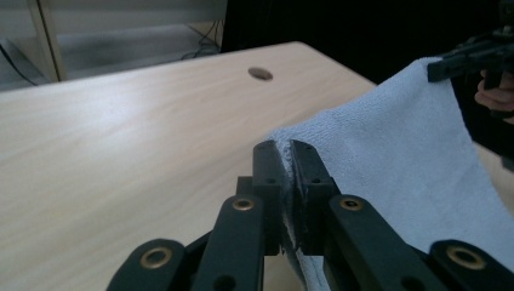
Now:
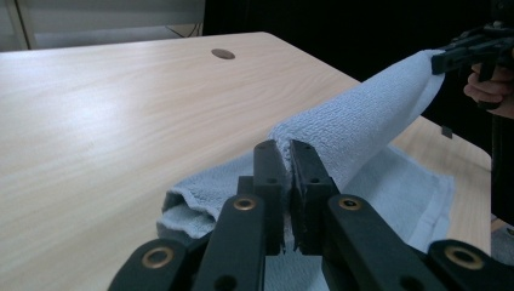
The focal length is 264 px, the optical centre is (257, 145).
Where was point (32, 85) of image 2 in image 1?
[66, 128]
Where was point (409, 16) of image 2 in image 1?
[450, 20]
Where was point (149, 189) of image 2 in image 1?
hidden
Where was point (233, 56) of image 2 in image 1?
[270, 76]
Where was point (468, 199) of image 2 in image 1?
out of view
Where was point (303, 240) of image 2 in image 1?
on the gripper
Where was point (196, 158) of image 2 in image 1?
hidden
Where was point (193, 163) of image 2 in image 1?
hidden
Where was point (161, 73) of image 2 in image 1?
[200, 103]
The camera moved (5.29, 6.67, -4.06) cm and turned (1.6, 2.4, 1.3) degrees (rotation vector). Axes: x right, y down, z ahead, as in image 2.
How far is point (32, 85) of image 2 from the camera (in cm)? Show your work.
Match in image 1: (66, 128)
Lens distortion: small
With the camera's turn undone = (66, 128) rotated by (-1.6, -2.4, -1.3) degrees = (49, 140)
Shift in y = 140 - 85 = 55 px
Pixels from centre = 140 - 145 = -5 px
Depth = (focal length * move down - pixels from centre * move ahead) / shift = (264 * 6.67 - (-5) * (-4.06)) / 55 = (1760.88 - 20.3) / 55 = 1740.58 / 55 = 31.6 cm
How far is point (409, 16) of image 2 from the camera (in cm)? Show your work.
Match in image 1: (450, 20)
Lens distortion: small
With the camera's turn undone = (450, 20) rotated by (-1.6, -2.4, -1.3) degrees = (429, 28)
Shift in x = 429 - 409 = 20 px
Pixels from centre = 429 - 257 = 172 px
Depth = (focal length * move right - pixels from centre * move ahead) / shift = (264 * 5.29 - 172 * (-4.06)) / 20 = (1396.56 - (-698.32)) / 20 = 2094.88 / 20 = 104.7 cm
